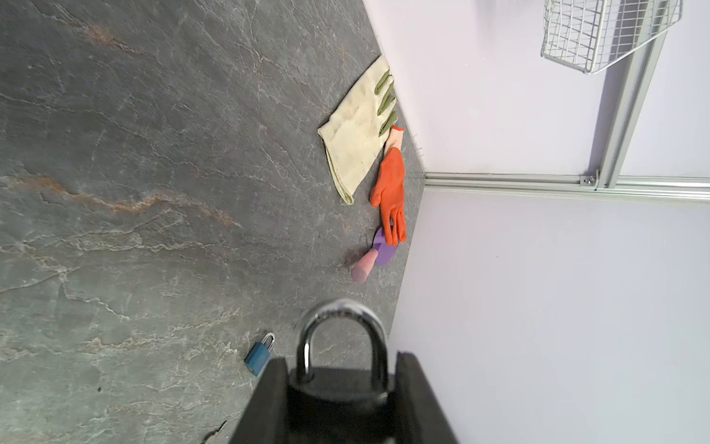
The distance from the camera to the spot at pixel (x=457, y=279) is 788mm.
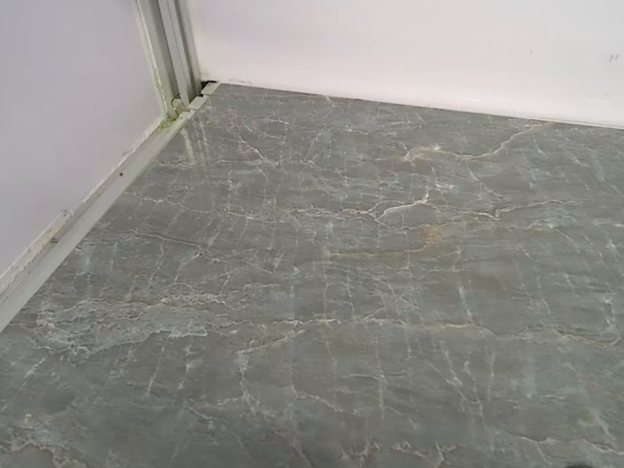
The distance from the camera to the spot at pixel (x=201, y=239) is 300mm.
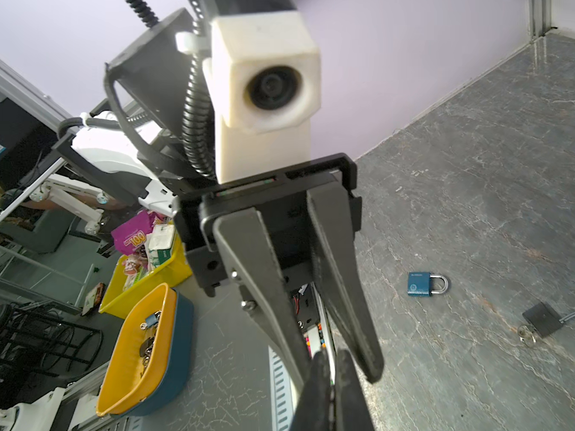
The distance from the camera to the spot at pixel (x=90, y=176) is 407mm.
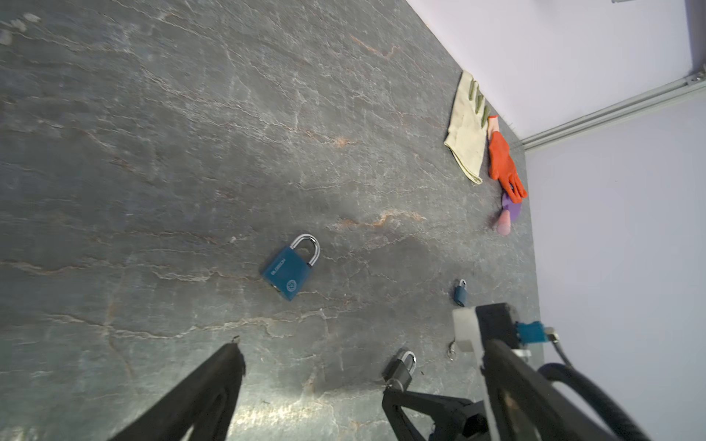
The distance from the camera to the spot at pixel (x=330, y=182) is 303mm.
